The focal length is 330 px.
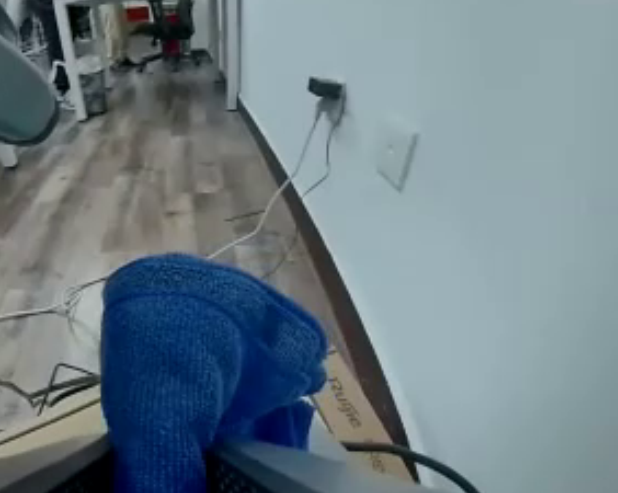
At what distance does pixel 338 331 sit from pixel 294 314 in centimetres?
62.0

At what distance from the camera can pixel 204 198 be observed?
1.02m

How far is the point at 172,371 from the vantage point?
0.08 m

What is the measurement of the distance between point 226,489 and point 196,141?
4.831 ft

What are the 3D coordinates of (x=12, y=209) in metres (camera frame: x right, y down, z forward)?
(-0.950, -0.152, 0.794)

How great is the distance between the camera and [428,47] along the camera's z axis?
447 millimetres

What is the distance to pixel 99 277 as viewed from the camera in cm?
66.7

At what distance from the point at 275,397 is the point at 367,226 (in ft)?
1.80

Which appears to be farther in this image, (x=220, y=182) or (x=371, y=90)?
(x=220, y=182)

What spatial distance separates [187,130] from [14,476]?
5.340 ft

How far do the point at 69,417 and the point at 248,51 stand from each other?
1.65 m

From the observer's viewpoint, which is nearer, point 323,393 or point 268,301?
point 268,301

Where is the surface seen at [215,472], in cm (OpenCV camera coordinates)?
(-2.2, 6.6, 8.2)

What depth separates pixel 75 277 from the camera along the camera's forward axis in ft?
2.12

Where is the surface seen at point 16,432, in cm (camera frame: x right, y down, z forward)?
(-18.8, 13.1, 14.4)

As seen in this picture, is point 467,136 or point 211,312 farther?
point 467,136

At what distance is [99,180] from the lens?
39.73 inches

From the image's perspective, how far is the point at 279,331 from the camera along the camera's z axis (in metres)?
0.11

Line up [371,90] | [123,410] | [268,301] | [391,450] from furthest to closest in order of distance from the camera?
[371,90] → [391,450] → [268,301] → [123,410]

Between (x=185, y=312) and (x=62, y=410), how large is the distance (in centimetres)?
18.1

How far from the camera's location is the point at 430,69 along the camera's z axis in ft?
1.48

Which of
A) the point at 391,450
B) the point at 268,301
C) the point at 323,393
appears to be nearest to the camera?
the point at 268,301

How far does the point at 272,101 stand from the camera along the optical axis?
1147mm
